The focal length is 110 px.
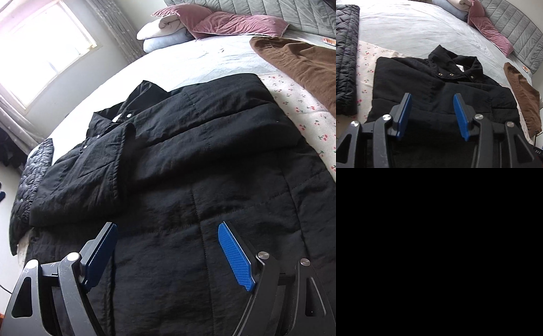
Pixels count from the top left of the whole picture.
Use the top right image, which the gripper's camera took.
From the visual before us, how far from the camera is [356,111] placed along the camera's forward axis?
0.188m

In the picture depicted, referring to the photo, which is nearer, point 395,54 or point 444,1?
point 395,54

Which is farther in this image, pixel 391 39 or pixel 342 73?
pixel 391 39

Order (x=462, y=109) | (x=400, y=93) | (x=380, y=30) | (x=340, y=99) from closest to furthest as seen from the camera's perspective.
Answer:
(x=462, y=109) → (x=340, y=99) → (x=400, y=93) → (x=380, y=30)

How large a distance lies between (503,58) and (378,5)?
4.165 ft

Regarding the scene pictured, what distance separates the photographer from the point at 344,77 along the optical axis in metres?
0.175

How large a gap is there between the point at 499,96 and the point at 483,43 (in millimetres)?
747

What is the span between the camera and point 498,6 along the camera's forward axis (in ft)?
4.106

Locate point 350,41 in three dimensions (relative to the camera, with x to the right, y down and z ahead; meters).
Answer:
(-0.277, -0.124, 0.245)

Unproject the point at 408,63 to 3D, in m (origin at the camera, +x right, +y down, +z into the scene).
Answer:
(-0.095, -0.064, 0.331)

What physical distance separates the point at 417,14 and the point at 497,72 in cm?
75.9

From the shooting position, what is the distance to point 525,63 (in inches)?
50.41

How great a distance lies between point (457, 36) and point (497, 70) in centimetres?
39.0

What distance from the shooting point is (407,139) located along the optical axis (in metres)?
0.195

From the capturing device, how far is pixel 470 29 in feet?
3.749

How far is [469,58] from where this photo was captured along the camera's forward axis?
1.644 ft

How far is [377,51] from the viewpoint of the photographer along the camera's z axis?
34.1 centimetres
